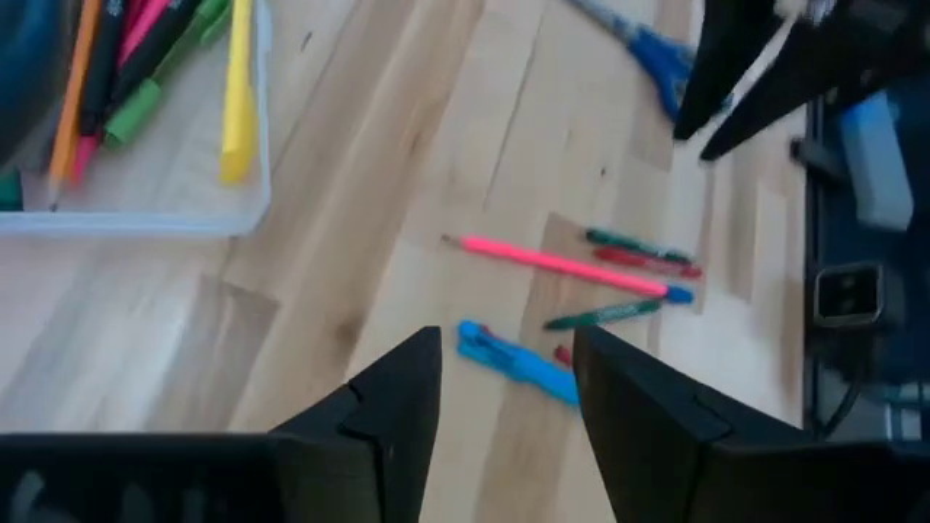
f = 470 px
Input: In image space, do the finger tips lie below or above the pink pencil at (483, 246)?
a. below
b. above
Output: a.
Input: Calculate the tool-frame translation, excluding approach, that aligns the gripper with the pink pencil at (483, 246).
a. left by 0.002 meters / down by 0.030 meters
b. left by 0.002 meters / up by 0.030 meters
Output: a.
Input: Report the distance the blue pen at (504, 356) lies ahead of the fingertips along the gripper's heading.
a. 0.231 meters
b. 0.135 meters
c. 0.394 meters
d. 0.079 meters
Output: b.
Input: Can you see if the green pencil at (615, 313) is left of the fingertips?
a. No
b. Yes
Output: a.
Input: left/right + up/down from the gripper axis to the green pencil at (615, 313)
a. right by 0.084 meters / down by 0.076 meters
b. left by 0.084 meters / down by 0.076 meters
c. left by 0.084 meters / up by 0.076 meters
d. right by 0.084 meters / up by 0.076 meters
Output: a.
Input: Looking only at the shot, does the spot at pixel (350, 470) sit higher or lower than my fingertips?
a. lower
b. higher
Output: a.
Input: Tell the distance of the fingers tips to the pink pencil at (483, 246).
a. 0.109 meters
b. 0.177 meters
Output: b.
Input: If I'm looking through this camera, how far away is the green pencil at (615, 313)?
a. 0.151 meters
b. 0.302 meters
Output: b.
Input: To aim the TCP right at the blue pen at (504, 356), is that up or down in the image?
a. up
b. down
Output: b.
